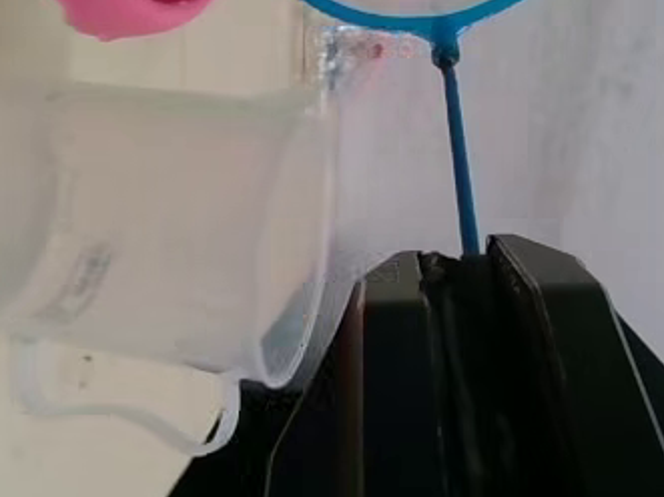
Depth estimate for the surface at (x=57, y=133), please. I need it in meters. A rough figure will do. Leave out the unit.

0.23

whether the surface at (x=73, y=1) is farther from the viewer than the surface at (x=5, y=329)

no

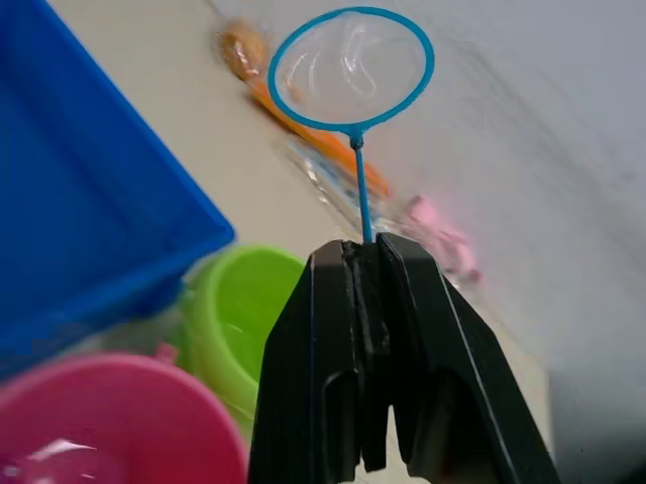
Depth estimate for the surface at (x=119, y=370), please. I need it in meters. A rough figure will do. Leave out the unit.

0.15

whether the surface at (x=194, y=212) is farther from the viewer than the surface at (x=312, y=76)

yes

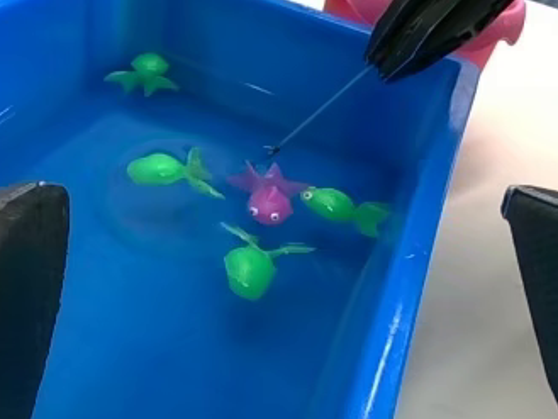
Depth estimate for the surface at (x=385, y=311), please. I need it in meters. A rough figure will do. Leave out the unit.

0.17

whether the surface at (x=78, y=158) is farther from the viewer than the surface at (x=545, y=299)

yes

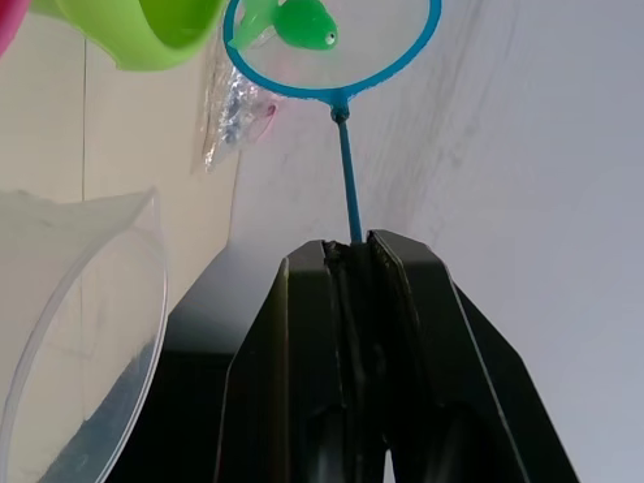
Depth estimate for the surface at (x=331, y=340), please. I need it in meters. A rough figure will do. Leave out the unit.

0.07

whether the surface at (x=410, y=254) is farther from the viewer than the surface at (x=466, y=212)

no

